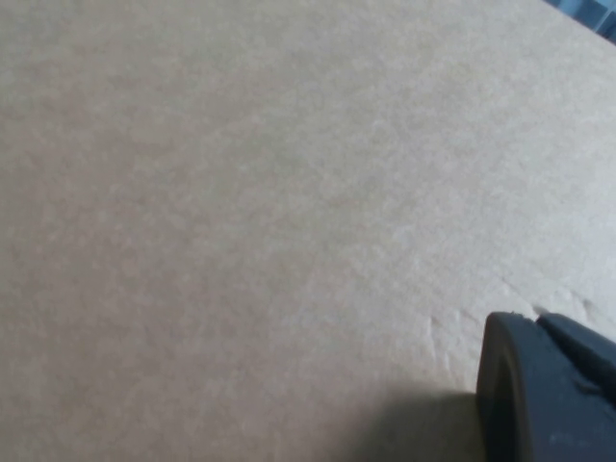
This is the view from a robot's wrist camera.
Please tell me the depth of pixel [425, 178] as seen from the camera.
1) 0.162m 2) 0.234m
1) 0.162m

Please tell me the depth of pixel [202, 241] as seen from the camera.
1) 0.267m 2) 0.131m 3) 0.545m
2) 0.131m

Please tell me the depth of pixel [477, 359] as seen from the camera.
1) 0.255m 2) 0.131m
2) 0.131m

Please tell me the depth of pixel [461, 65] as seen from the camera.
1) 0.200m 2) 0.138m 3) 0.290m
1) 0.200m

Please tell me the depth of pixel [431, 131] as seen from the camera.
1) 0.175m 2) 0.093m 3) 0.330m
1) 0.175m

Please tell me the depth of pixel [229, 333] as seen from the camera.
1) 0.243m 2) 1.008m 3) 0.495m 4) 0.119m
4) 0.119m

